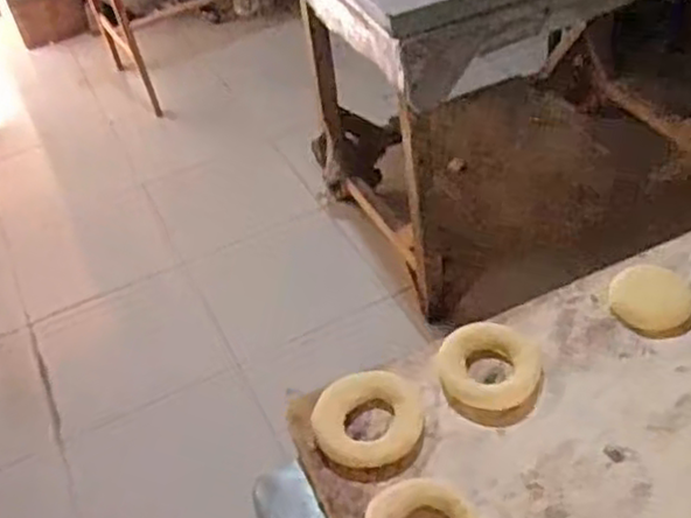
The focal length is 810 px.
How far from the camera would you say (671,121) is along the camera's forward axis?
2.003 m

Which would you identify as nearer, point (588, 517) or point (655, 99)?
point (588, 517)

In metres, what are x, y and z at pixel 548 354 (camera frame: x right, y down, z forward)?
(0.149, 0.070, 0.587)

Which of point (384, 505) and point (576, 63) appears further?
point (576, 63)

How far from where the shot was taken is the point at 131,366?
192.6 cm

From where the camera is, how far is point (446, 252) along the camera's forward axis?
1.736 meters

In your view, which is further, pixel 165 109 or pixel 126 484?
pixel 165 109

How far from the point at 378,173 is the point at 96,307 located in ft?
2.688

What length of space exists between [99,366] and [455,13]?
45.72 inches

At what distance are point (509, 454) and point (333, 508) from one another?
0.399 ft

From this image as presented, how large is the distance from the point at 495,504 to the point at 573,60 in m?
2.000

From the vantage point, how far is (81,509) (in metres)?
1.661

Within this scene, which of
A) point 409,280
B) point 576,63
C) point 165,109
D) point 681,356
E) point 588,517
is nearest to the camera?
point 588,517

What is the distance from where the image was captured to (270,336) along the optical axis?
6.322 ft

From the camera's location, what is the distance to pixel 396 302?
189.6 cm

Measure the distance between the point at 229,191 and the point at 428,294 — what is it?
118.4cm

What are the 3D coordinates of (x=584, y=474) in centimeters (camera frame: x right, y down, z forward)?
(15.4, 13.9, 51.4)

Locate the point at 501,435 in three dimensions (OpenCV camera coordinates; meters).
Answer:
(0.106, 0.121, 0.546)

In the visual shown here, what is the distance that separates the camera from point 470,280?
1.757m

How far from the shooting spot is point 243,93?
8.960 ft

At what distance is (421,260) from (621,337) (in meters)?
1.166

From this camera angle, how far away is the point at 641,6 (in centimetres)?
201.2

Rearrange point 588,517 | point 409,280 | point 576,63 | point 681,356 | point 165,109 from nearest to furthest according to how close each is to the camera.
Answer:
point 588,517 → point 681,356 → point 409,280 → point 576,63 → point 165,109
